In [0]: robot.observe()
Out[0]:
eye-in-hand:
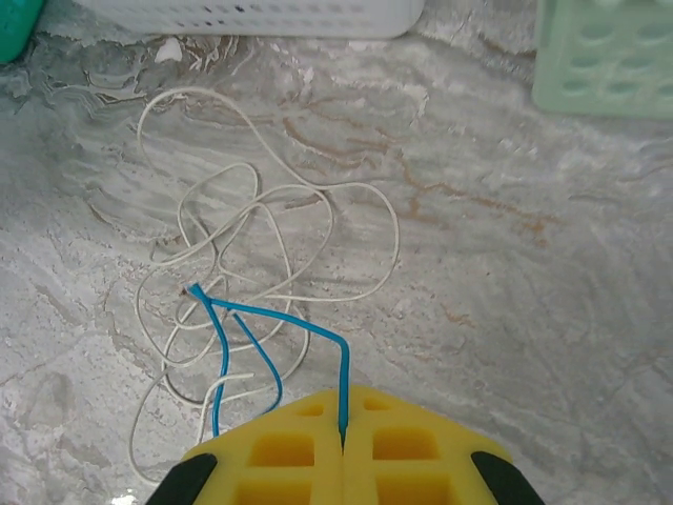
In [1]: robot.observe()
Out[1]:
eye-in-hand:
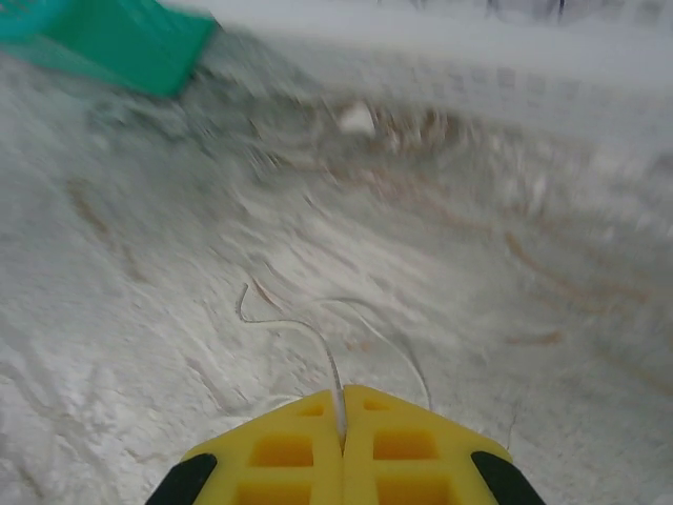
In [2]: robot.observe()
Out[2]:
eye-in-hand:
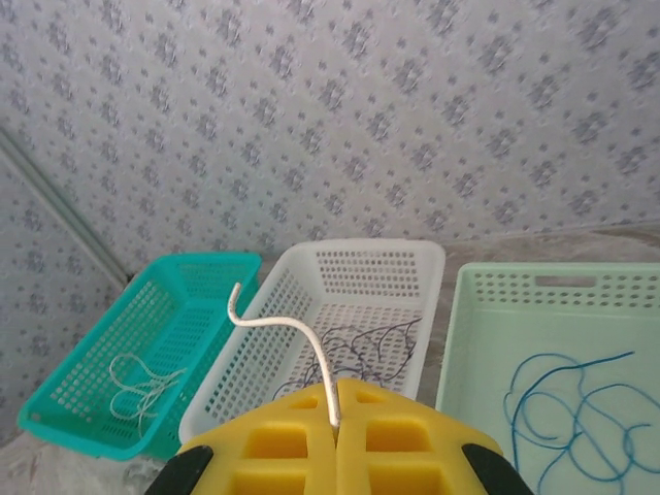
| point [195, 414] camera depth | 47 cm. |
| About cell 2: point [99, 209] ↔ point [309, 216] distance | 49 cm. |
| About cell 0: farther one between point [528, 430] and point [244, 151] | Point [244, 151]. |
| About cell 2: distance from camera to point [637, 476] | 38 cm. |
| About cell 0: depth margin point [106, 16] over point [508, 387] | 9 cm. |
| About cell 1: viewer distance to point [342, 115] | 24 cm. |
